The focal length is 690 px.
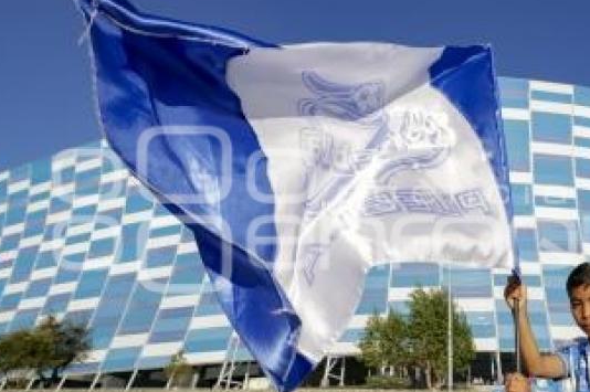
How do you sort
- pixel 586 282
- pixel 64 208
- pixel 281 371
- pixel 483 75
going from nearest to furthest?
pixel 586 282 < pixel 281 371 < pixel 483 75 < pixel 64 208

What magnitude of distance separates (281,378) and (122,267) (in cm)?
5565

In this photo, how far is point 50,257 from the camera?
63.2m

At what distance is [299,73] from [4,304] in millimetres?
62982

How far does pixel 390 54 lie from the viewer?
5.09m

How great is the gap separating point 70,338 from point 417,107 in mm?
48137

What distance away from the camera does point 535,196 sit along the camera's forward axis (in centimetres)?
5267

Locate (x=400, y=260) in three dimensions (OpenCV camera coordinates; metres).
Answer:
(0.68, 0.41, 4.39)

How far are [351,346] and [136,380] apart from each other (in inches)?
717

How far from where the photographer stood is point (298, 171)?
4.92m

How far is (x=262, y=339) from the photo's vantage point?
4242 millimetres

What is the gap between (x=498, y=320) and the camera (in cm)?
4632

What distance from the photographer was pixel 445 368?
40.1 m

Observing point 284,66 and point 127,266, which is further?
point 127,266

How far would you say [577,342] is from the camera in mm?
3150

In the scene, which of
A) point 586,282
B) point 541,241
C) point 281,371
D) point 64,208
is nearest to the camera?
point 586,282

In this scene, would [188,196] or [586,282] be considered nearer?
[586,282]

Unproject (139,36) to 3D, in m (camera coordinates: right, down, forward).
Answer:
(-1.07, -1.10, 4.96)

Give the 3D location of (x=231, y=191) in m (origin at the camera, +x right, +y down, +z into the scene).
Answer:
(-0.42, -0.03, 4.76)

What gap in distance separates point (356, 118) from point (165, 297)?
50.2 meters

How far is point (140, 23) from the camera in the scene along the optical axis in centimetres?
495

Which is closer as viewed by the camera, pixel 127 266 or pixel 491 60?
pixel 491 60

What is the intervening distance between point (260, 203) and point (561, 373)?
229 centimetres
